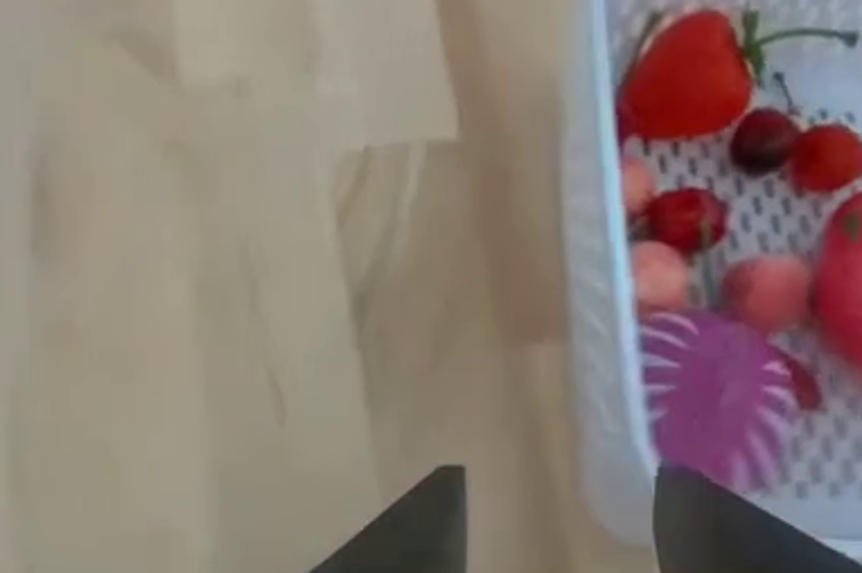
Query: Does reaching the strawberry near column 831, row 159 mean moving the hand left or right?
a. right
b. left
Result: a. right
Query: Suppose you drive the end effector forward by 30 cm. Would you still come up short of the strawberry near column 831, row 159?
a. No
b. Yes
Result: a. No
